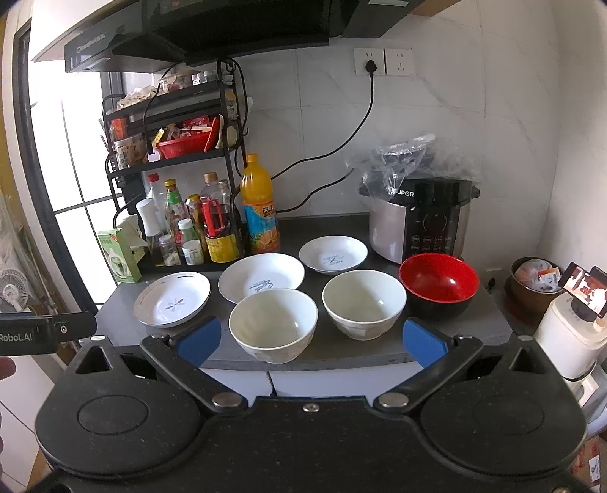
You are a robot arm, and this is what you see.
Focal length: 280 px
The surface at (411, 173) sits 55 centimetres from the camera.
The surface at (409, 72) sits 66 centimetres from the camera.
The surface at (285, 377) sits 52 centimetres from the camera.
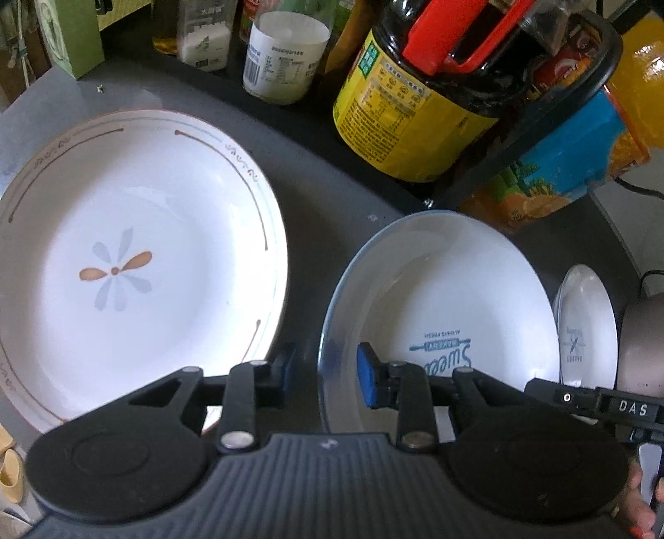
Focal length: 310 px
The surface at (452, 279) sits 21 centimetres from the camera.
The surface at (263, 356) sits 14 centimetres from the camera.
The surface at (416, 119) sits 15 centimetres from the camera.
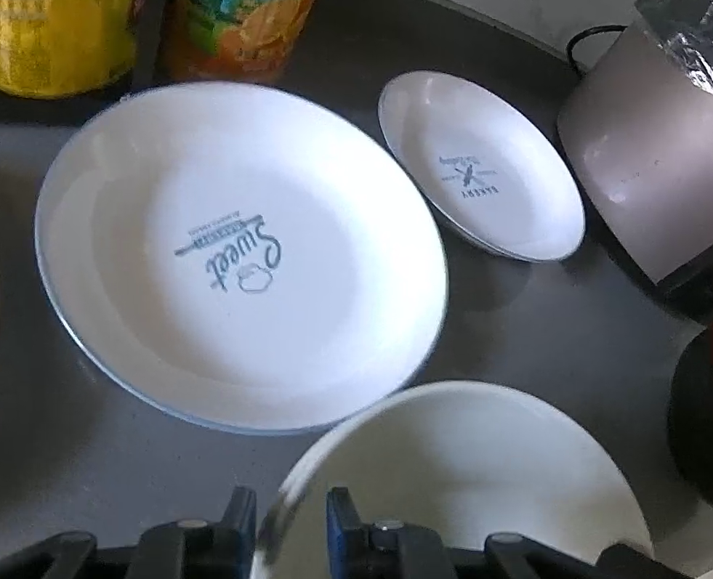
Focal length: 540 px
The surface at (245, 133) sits 31 centimetres from the camera.
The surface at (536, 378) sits 33 centimetres from the camera.
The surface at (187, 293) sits 26 centimetres from the camera.
